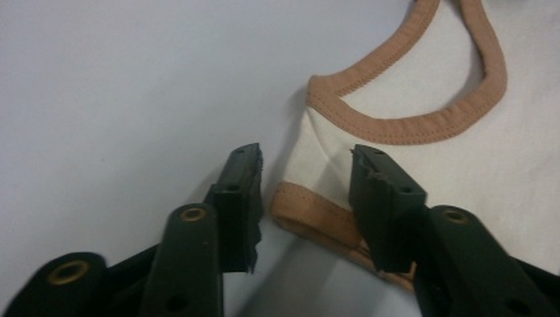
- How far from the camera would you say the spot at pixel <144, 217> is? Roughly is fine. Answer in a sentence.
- The spot at pixel <144, 217> lies at roughly 10 cm from the camera.
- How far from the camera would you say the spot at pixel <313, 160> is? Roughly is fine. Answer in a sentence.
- The spot at pixel <313, 160> lies at roughly 12 cm from the camera.
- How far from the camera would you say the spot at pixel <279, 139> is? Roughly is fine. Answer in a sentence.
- The spot at pixel <279, 139> lies at roughly 12 cm from the camera.
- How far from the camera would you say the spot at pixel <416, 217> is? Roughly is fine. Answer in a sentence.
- The spot at pixel <416, 217> lies at roughly 7 cm from the camera.
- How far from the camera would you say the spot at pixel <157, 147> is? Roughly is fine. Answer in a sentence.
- The spot at pixel <157, 147> lies at roughly 12 cm from the camera.
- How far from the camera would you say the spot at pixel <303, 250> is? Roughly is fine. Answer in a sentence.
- The spot at pixel <303, 250> lies at roughly 10 cm from the camera.
